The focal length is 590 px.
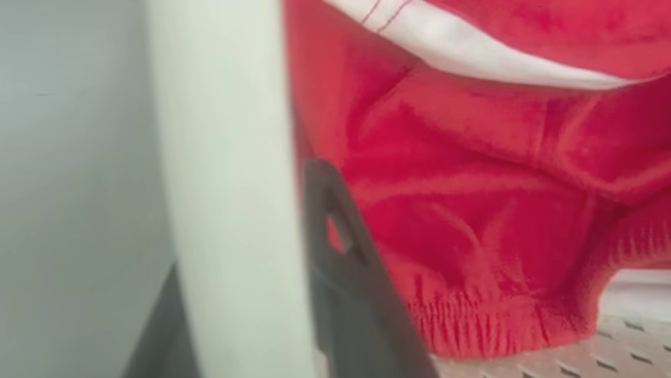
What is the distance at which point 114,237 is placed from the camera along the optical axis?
0.38 metres

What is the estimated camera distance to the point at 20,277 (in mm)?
366

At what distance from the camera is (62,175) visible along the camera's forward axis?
1.201 feet

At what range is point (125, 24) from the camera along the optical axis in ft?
1.19

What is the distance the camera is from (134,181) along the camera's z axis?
379 millimetres

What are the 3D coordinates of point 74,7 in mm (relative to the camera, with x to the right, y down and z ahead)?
(-164, -114, 355)

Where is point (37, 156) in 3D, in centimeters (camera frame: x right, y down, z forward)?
(-18.7, -2.0, 35.9)

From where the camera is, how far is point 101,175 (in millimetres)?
373

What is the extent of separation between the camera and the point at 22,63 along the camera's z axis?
0.35m

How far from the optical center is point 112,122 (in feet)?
1.22

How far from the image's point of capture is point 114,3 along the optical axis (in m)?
0.36
